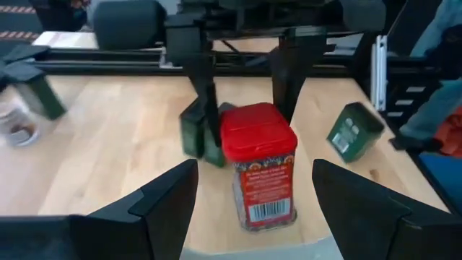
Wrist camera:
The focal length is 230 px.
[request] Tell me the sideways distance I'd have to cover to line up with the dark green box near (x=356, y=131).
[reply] 173mm right
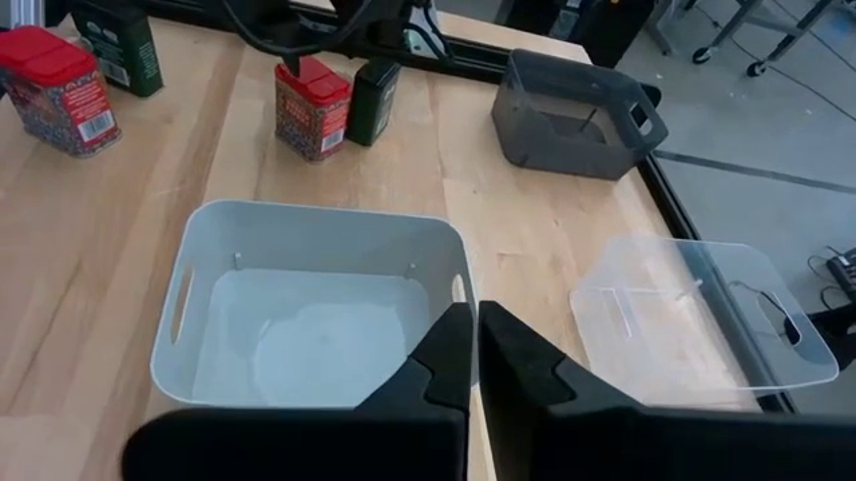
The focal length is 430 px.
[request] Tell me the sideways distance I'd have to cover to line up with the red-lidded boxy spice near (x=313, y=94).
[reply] 118mm left
